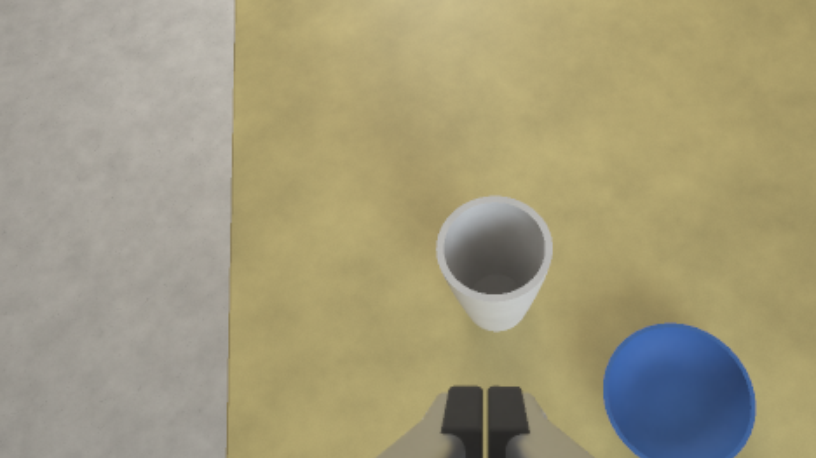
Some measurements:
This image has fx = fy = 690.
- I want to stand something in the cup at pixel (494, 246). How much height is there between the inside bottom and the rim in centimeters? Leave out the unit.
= 8.9
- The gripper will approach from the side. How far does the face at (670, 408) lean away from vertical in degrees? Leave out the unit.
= 90
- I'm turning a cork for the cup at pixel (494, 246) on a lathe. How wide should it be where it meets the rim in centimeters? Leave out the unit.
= 6.1
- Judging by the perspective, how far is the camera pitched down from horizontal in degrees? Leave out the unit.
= 63
